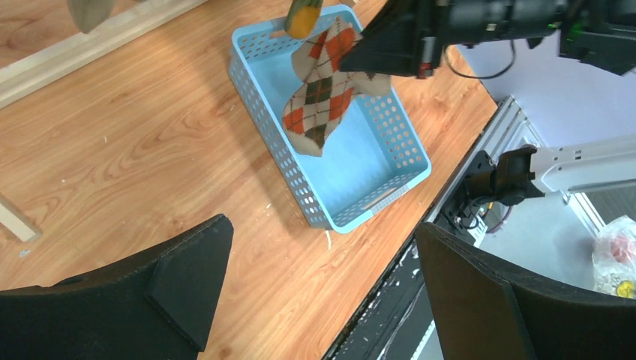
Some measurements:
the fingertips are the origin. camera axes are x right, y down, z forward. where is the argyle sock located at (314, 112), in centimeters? (-1.1, -11.2, 27.7)
